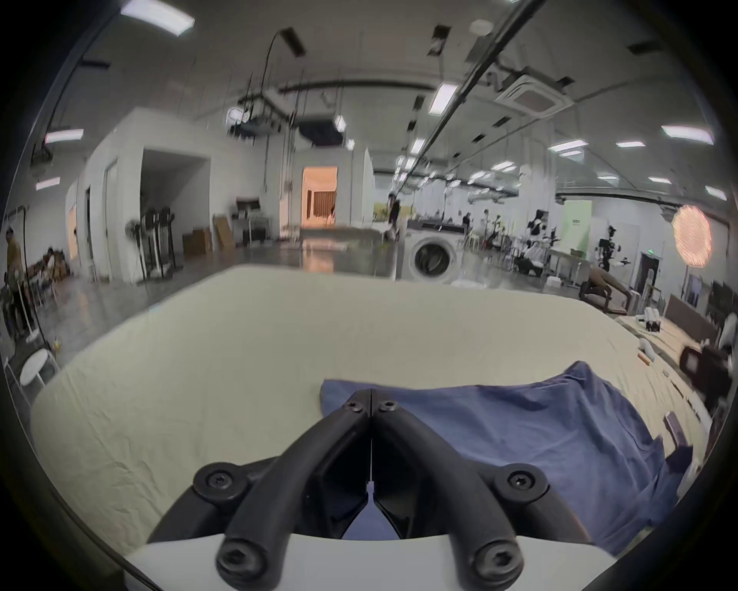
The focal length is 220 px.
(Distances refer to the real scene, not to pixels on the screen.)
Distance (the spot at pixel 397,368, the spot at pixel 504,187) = 9.52 m.
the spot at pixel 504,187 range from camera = 6.91 m.
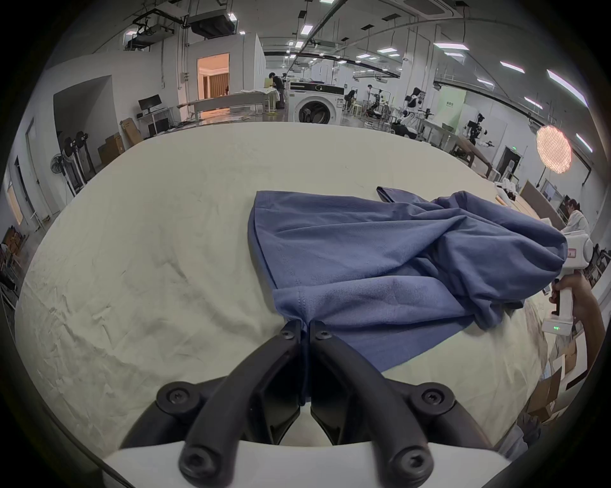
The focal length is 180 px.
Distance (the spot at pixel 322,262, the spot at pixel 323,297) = 0.04 m.
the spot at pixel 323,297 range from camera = 0.12 m.
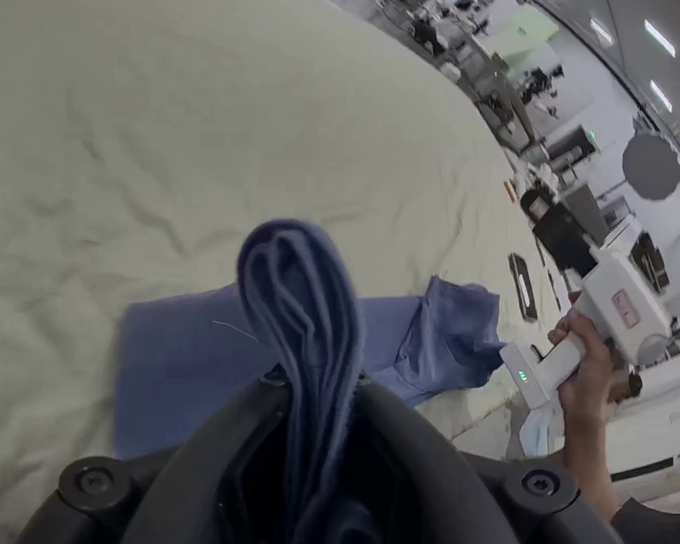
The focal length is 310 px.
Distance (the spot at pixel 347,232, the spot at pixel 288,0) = 0.68 m.
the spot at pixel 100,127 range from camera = 0.20 m.
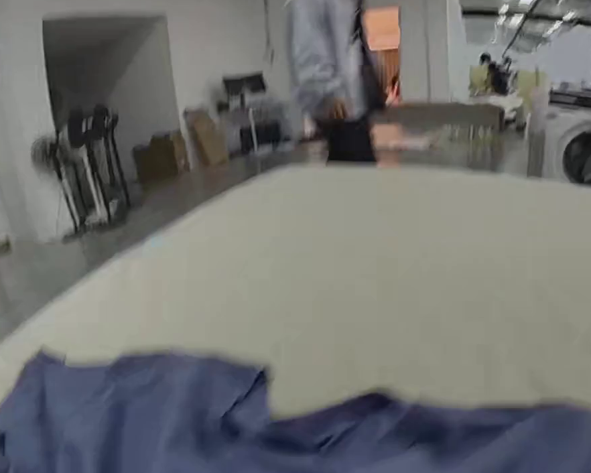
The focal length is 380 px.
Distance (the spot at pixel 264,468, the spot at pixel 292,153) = 5.50 m.
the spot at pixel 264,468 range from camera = 0.21 m.
